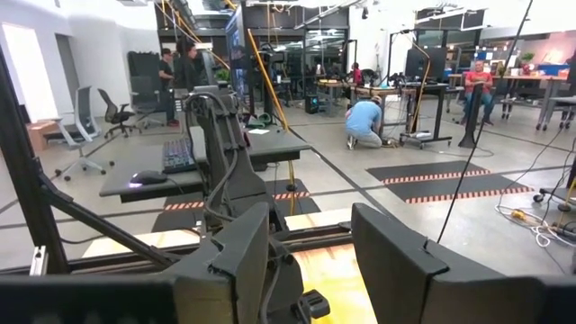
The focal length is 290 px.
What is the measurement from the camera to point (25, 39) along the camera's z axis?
183.09 inches

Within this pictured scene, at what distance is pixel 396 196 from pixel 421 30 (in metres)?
3.760

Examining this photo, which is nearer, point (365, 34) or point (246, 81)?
point (246, 81)

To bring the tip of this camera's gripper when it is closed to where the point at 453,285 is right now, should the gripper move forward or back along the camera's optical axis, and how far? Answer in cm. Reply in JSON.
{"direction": "back", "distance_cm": 5.5}

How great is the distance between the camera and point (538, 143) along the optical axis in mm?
4722

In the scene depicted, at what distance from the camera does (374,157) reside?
14.019 feet

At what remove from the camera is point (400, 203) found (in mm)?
2884

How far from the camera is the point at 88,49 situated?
17.503 feet

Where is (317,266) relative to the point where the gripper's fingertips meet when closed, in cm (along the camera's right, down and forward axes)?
(6.5, 22.7, 58.5)

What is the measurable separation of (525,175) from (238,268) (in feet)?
14.785

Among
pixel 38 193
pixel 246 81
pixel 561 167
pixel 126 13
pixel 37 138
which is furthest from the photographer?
pixel 126 13

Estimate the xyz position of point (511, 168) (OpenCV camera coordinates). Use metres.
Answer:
(2.911, 0.065, 3.721)

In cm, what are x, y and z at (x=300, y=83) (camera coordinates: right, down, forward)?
(30.7, -170.0, 616.7)

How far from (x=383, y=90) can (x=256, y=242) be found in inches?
209.77

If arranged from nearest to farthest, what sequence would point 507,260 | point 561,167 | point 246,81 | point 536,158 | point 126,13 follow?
point 246,81, point 507,260, point 561,167, point 536,158, point 126,13

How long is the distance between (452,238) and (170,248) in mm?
2291

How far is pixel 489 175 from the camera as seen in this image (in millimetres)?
3527

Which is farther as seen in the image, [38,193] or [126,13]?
[126,13]

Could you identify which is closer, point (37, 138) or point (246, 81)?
point (246, 81)

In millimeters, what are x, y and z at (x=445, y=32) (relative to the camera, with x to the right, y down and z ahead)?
(2932, -2392, 5288)

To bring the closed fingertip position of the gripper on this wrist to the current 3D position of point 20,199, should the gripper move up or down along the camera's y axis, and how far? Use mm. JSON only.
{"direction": "down", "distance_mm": 51}

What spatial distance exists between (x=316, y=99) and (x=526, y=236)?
472.2cm

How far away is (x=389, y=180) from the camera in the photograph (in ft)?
11.245

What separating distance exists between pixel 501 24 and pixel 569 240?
4.628 m

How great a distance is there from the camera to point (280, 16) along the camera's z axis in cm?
561.1

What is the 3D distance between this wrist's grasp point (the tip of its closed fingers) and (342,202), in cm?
292.3

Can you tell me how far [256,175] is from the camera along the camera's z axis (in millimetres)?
448
